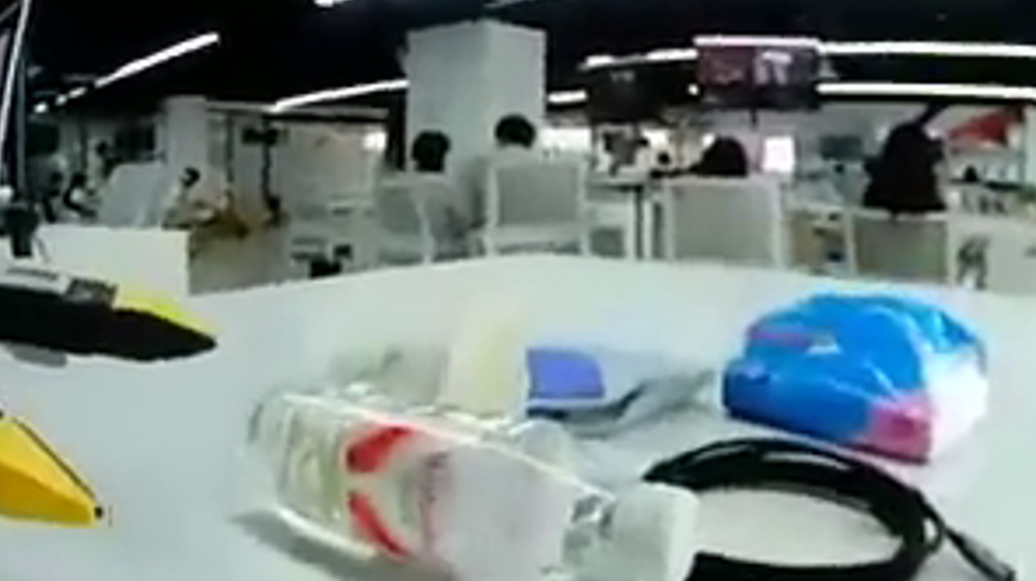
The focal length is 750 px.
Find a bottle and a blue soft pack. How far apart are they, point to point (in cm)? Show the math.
Bottle: pixel (463, 495), depth: about 23.2 cm
Blue soft pack: pixel (876, 372), depth: about 36.0 cm
Offset in the image plane: about 21.0 cm
Depth offset = 36.0 - 23.2 = 12.8 cm
Total distance = sqrt(offset in the image plane^2 + depth offset^2) = sqrt(21.0^2 + 12.8^2) = 24.6 cm
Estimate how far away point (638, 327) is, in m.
0.710
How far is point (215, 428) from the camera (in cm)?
40.2
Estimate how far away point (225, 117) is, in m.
4.974
